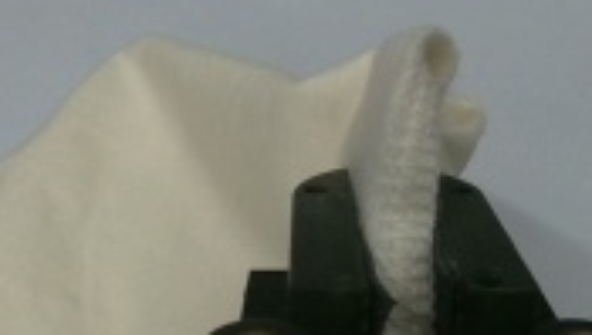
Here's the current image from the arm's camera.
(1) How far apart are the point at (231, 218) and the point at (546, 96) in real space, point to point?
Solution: Approximately 3.6 in.
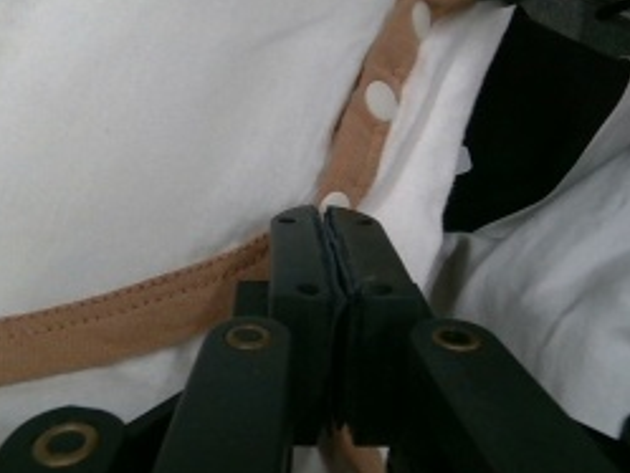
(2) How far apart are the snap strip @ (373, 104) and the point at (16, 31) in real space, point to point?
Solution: Approximately 3.3 in.
